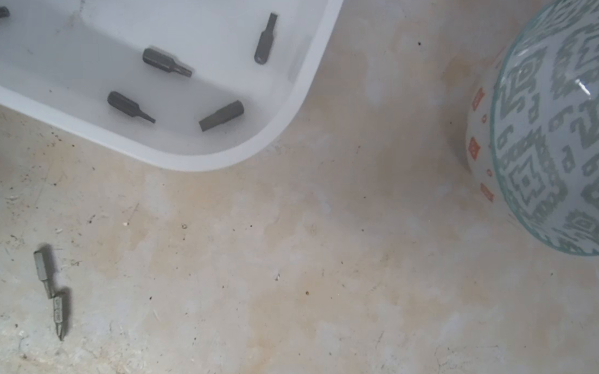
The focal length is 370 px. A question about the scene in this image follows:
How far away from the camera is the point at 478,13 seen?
9.32 inches

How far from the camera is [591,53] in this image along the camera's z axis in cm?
22.2

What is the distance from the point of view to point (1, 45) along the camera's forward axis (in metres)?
0.171

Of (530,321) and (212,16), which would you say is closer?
(212,16)

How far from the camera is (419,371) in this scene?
23.7cm

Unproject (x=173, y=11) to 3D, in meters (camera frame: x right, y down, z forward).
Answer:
(-0.067, -0.085, 0.191)

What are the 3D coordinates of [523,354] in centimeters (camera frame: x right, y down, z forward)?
(15.0, 10.6, 25.5)

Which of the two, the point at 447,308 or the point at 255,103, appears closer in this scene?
the point at 255,103

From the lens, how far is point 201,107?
7.69 inches

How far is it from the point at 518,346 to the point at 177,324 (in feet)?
0.735

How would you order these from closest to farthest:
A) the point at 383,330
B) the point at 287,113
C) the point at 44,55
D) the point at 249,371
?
the point at 287,113 → the point at 44,55 → the point at 249,371 → the point at 383,330

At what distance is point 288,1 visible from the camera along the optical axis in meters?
0.206

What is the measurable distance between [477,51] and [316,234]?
143 millimetres

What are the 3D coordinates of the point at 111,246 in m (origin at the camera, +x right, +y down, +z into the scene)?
(-0.103, 0.030, 0.189)

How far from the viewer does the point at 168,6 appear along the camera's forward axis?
19.0 cm

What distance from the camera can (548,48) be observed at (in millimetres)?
222

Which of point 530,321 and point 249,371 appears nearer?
point 249,371

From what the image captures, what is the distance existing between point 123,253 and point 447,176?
196 millimetres

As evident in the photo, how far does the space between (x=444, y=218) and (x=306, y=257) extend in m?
0.090

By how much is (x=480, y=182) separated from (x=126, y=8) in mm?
202

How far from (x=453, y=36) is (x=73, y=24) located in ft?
0.697

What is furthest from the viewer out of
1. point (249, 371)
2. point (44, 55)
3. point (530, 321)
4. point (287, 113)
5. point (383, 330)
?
point (530, 321)

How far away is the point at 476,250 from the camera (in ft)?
0.797
